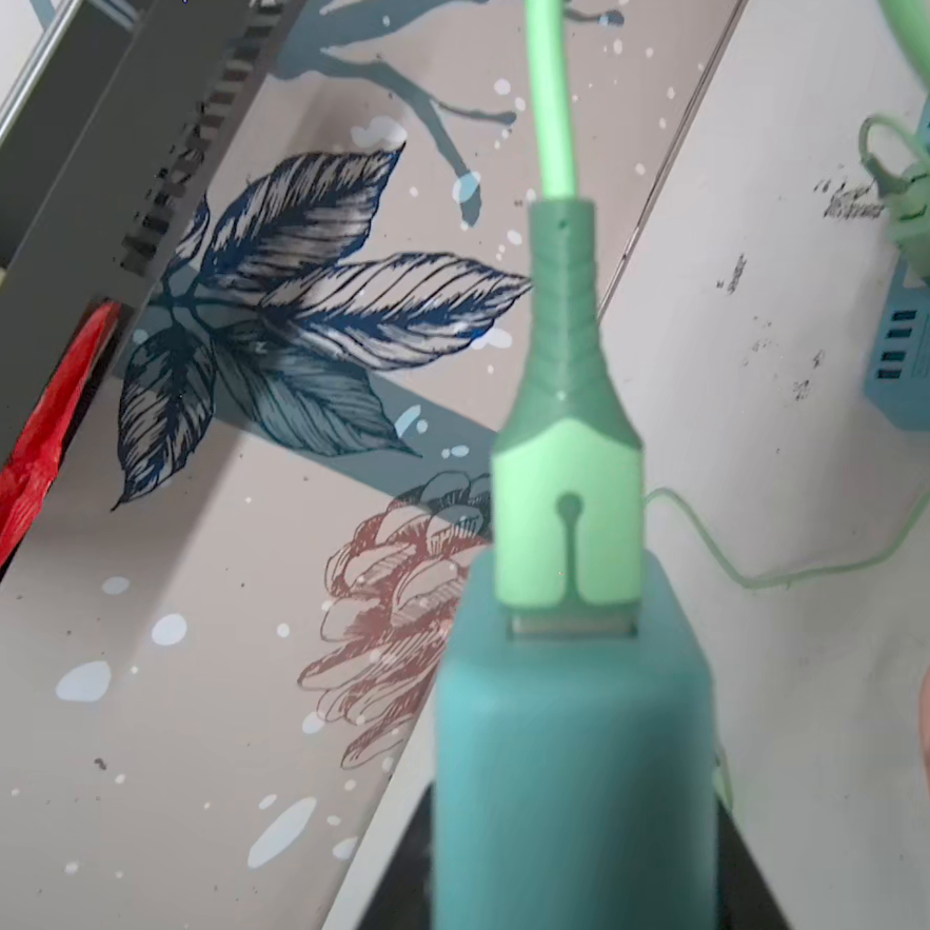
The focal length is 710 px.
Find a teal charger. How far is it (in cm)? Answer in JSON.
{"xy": [596, 892], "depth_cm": 6.0}
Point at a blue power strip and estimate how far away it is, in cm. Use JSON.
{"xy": [919, 357], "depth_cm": 34.8}
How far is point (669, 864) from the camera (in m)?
0.060
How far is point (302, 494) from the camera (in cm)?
58.0
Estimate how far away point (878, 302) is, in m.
0.418
